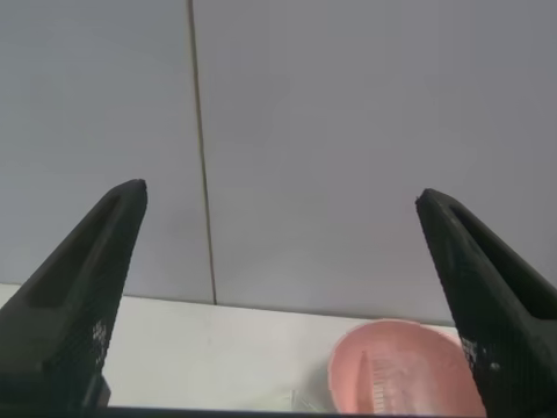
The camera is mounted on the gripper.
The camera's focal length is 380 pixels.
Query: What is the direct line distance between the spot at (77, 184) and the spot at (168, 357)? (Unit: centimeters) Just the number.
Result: 22.7
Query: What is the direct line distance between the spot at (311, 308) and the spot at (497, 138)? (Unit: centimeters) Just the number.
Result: 28.7
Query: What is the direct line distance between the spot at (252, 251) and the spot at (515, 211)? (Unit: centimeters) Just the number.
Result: 28.1
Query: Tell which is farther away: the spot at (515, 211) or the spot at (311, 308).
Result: spot at (311, 308)
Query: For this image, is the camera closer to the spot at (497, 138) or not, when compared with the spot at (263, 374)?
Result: Yes
